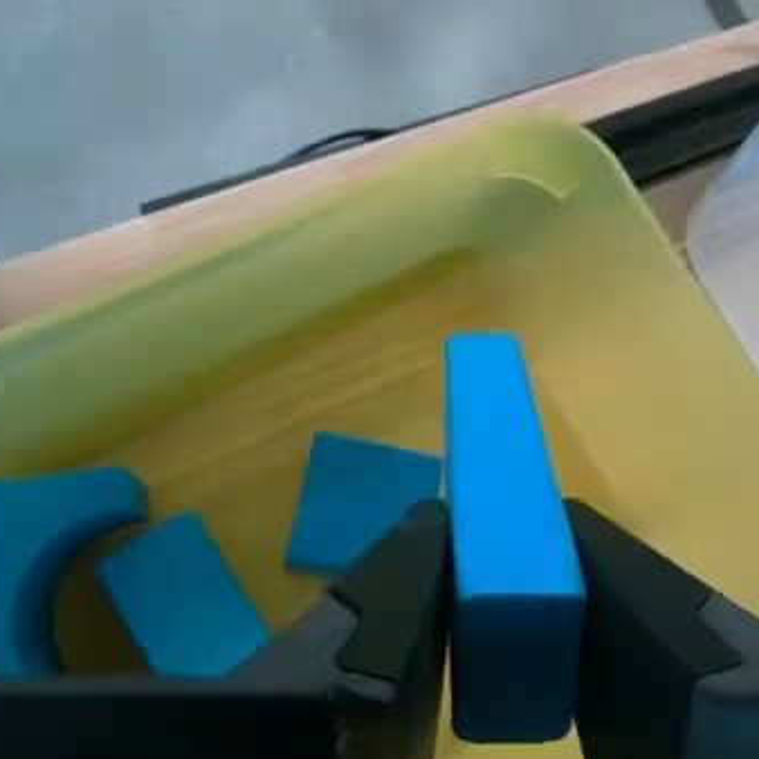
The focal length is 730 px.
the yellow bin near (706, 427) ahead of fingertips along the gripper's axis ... 2.2 inches
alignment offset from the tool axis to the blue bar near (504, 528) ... 0.1 inches to the left and 0.5 inches up
